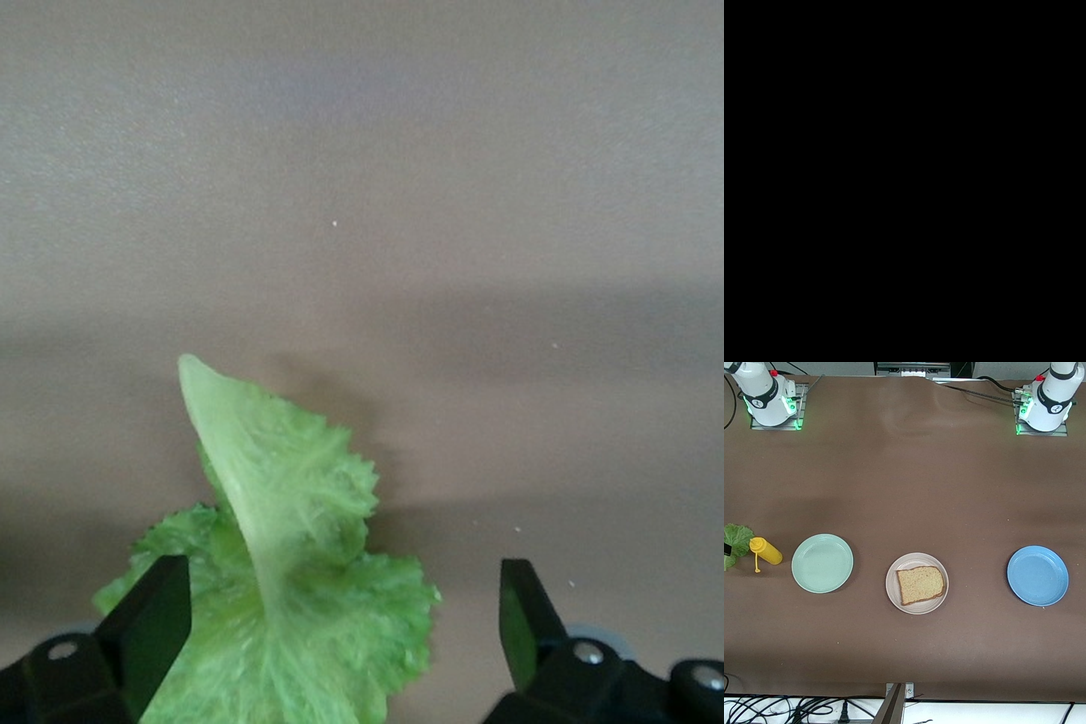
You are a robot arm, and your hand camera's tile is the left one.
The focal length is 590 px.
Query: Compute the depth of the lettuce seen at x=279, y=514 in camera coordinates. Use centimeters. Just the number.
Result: 16.6
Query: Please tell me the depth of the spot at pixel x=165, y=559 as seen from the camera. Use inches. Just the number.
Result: 5.8
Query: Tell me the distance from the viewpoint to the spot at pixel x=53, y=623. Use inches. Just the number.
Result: 8.3
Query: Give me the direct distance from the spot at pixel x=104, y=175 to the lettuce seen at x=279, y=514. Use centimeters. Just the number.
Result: 11.3
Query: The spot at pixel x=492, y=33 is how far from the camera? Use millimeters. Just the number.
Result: 167
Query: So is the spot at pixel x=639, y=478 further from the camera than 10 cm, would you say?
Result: yes
